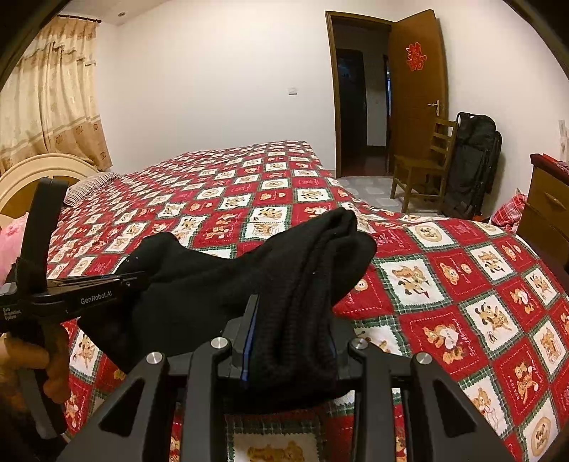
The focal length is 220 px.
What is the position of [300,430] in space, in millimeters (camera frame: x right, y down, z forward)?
(11, 151, 129)

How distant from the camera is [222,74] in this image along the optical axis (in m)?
1.672

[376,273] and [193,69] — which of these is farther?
[193,69]

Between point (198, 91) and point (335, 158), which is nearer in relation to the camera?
point (198, 91)

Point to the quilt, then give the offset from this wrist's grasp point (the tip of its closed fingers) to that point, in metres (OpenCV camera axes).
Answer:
(462,284), offset (0.248, 0.020, 0.104)

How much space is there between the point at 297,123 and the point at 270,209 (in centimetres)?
201.2

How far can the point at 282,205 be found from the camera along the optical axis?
1.620 ft

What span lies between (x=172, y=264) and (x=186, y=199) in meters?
0.454

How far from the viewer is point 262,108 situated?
6.388ft

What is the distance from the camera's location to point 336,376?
0.065 m

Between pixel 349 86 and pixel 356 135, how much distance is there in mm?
954

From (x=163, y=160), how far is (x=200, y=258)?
238.5cm

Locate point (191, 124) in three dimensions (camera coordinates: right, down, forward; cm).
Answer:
(-100.8, -126.5, 189.7)

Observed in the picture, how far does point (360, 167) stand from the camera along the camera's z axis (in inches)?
113.75

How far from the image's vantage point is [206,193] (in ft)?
2.066

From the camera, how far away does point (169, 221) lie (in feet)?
1.649

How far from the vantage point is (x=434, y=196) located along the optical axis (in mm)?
1554

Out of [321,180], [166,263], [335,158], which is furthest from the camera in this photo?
[335,158]
